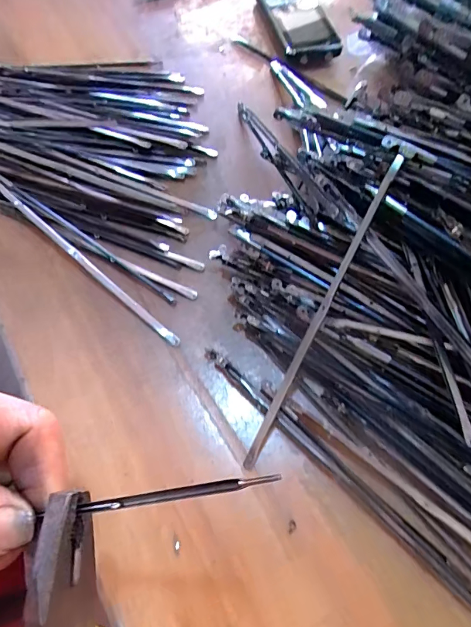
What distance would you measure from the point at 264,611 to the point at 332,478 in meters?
0.07

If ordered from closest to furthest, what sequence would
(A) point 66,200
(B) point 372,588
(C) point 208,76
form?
(B) point 372,588, (A) point 66,200, (C) point 208,76

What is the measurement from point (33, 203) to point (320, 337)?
0.21 m

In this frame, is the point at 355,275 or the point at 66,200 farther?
the point at 66,200

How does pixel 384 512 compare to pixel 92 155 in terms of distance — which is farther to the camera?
pixel 92 155

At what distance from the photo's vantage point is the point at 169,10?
16.34 inches

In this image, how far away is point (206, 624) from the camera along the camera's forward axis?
18.6cm

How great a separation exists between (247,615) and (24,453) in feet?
0.41

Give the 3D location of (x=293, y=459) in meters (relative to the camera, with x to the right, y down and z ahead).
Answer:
(0.031, 0.078, 0.218)

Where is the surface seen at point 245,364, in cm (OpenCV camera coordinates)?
(0.6, 3.0, 24.2)

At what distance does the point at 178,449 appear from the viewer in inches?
8.71

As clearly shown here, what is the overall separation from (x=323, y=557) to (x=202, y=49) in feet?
1.37

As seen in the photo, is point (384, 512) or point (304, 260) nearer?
point (384, 512)

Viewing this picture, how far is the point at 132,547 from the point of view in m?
0.20

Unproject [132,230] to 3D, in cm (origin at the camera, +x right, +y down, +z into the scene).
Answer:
(-7.2, -5.8, 28.5)

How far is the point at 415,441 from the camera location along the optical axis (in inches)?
8.44

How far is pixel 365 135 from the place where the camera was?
8.60 inches

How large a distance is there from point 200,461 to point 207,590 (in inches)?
2.28

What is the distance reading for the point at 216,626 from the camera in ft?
0.61

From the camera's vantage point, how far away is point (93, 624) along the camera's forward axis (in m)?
0.14

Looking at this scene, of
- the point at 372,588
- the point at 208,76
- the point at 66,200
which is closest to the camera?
the point at 372,588

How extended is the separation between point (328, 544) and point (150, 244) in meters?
0.21

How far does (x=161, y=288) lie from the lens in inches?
10.39
